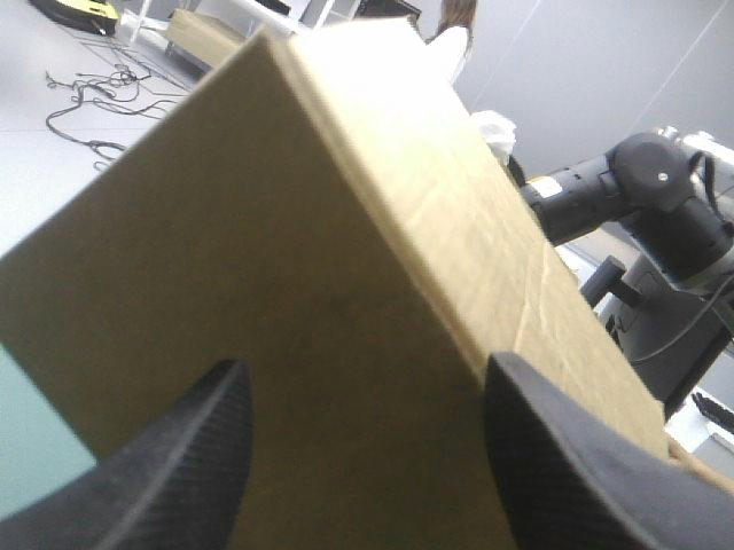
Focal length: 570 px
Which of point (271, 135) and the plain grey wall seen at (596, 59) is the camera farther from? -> plain grey wall seen at (596, 59)
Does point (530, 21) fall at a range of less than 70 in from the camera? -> Nope
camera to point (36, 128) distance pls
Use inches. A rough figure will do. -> 108
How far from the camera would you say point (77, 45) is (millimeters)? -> 3935
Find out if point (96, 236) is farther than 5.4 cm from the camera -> Yep
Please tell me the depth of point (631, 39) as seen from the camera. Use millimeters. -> 3189
